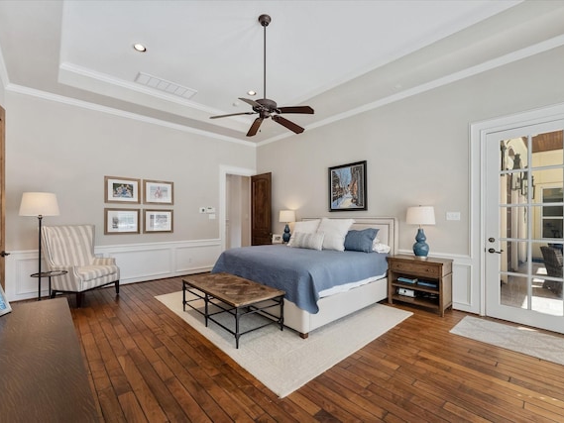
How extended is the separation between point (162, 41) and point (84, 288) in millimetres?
3237

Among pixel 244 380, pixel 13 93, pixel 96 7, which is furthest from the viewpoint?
pixel 13 93

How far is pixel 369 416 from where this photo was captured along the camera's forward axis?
5.75 ft

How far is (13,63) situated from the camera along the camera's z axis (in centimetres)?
326

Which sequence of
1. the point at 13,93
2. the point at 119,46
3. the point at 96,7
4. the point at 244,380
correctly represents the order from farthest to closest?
1. the point at 13,93
2. the point at 119,46
3. the point at 96,7
4. the point at 244,380

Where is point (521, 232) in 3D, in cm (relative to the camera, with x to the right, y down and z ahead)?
(272, 24, 320)

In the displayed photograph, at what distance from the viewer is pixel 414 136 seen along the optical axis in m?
4.04

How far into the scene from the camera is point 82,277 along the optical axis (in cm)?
358

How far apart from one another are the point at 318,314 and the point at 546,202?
273cm

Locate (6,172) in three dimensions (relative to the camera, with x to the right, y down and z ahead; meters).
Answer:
(-3.84, -0.54, 3.79)

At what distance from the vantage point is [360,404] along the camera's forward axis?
186 centimetres

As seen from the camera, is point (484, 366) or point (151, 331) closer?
point (484, 366)

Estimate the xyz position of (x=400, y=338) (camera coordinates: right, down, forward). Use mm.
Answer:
(1206, 1289, 2840)

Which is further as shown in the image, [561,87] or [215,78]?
[215,78]

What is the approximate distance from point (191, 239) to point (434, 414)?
15.8 ft

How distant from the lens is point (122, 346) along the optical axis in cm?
259

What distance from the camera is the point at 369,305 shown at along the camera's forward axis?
374 cm

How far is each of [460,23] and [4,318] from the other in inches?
164

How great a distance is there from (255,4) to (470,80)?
278 centimetres

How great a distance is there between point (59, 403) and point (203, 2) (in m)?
3.07

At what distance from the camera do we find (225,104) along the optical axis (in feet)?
16.0

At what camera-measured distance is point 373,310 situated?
3613 mm

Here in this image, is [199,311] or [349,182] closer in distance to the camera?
[199,311]
